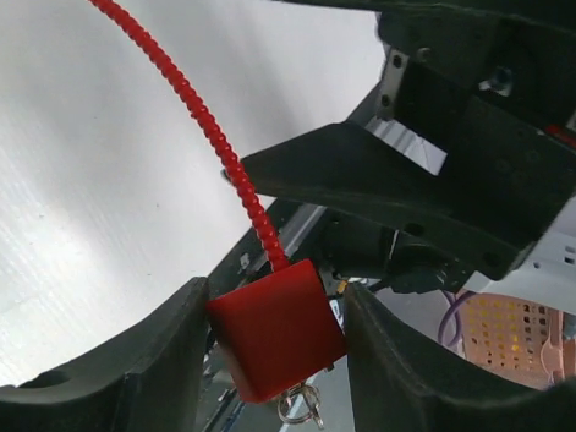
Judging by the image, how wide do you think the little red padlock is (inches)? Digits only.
1.3

